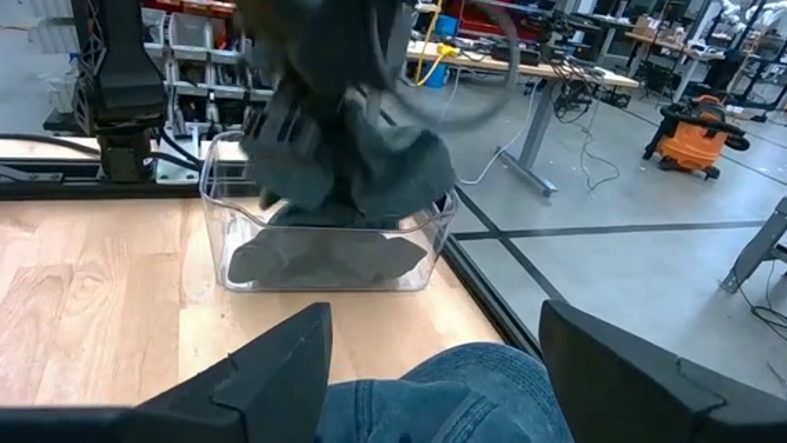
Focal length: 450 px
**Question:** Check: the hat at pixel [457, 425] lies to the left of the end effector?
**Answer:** No

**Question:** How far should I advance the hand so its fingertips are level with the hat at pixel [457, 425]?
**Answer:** 13.0cm

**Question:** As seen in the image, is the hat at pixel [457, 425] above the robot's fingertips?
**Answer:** No

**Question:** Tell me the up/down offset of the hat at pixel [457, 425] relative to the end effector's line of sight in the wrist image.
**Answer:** 15.6cm down

